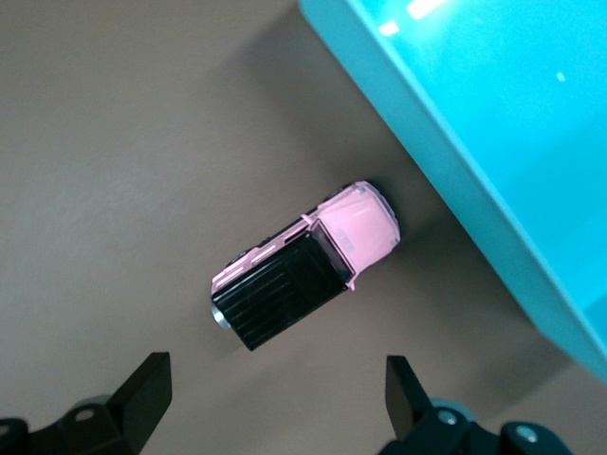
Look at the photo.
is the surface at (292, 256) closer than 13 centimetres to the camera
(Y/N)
N
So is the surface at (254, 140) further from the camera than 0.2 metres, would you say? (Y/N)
Y
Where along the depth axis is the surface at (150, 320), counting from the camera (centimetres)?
Maybe 26.6 centimetres.
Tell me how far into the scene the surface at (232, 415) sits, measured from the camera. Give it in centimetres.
Maybe 27.9 centimetres.
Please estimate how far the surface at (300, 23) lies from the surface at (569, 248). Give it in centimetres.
Somewhere around 24.9 centimetres.
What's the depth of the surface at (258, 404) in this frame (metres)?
Depth: 0.279 metres.
